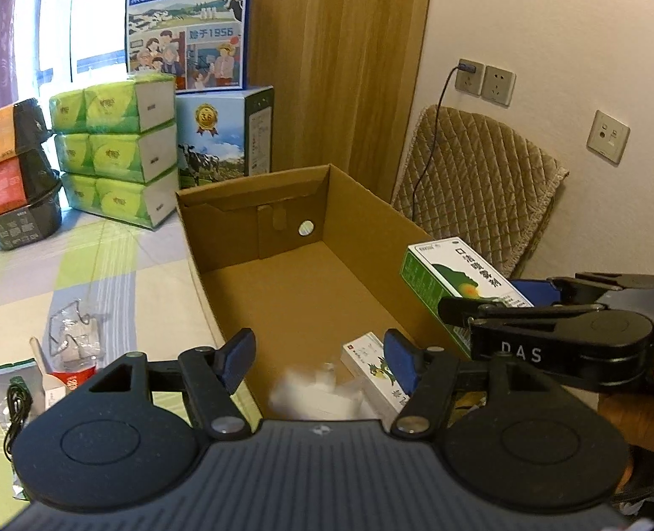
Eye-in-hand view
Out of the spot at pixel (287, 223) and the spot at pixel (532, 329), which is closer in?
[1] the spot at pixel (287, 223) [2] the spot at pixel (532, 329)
2

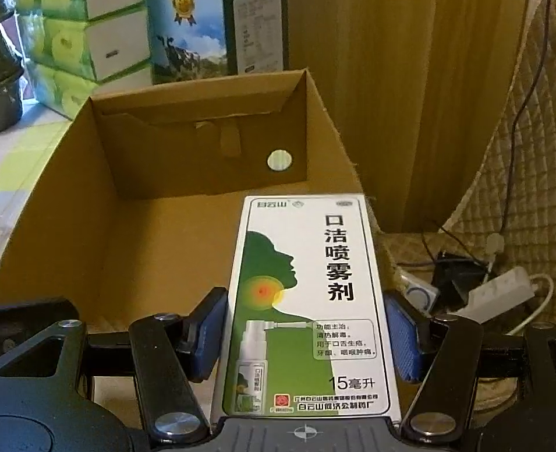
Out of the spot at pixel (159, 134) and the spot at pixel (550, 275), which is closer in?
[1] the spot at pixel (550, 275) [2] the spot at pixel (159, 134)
2

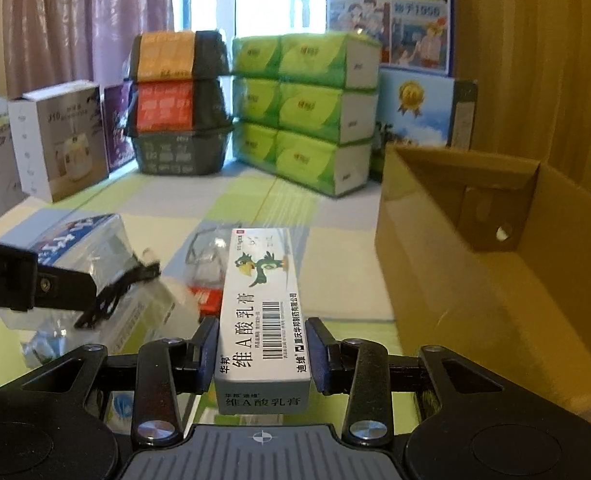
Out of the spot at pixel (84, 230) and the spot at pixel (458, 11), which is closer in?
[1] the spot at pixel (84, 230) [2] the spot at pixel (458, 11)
1

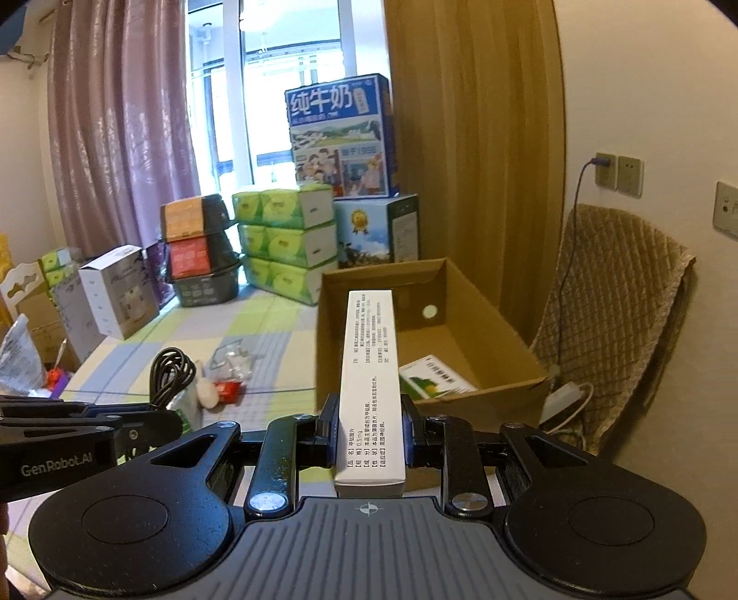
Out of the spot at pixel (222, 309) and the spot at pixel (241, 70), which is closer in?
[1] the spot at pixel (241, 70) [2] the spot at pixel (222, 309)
2

